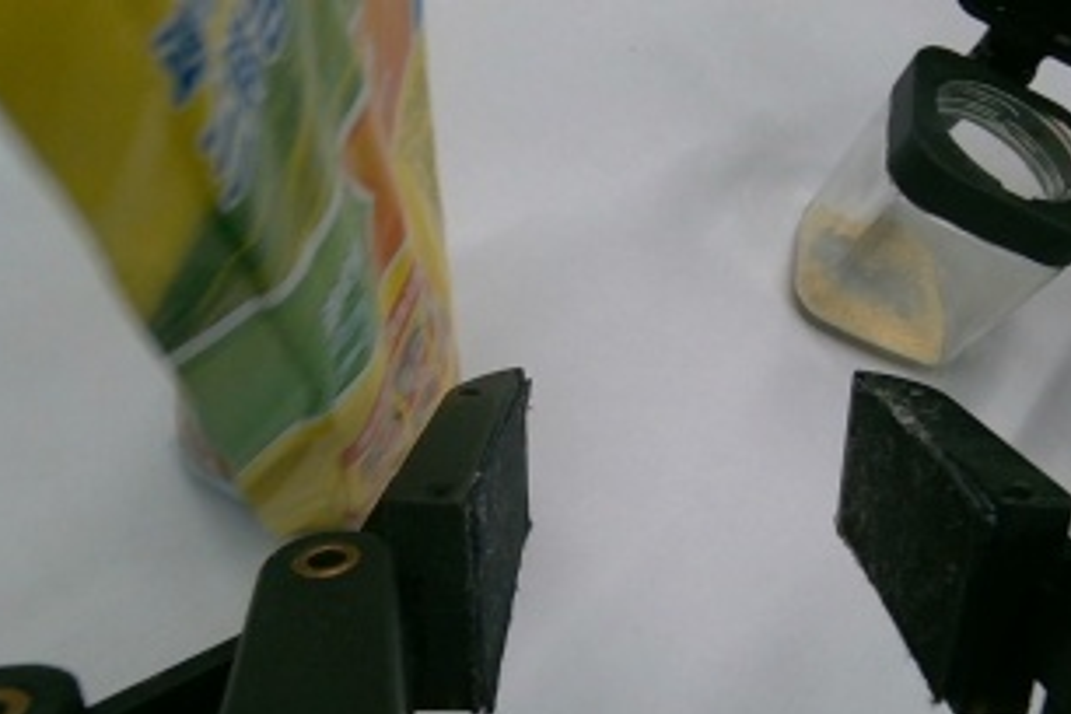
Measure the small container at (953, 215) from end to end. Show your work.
Physical span ≈ 10.0 cm
Opposite edges: (872, 340), (1042, 100)
Span in the image = √((1042 - 872)² + (340 - 100)²) = 294 px
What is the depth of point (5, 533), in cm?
17.6
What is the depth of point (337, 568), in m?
0.07
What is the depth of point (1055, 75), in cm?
46.0
